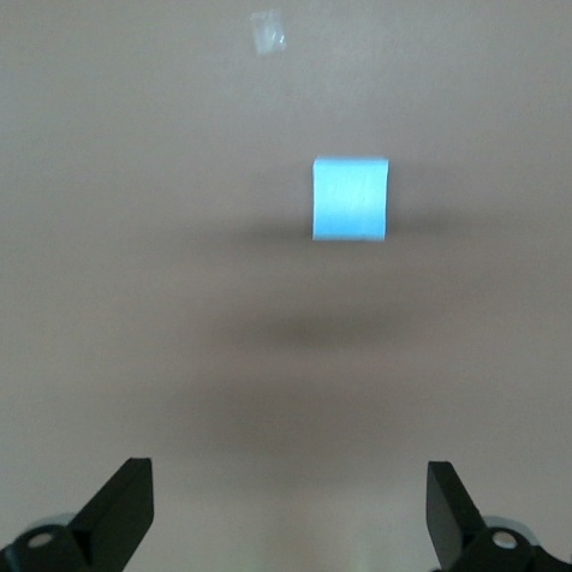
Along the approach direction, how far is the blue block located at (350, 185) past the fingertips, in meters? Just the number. 0.247
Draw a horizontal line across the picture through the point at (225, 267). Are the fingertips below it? yes
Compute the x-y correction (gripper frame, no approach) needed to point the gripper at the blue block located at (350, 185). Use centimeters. 3.5 right, then 13.3 up
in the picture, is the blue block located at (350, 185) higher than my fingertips yes
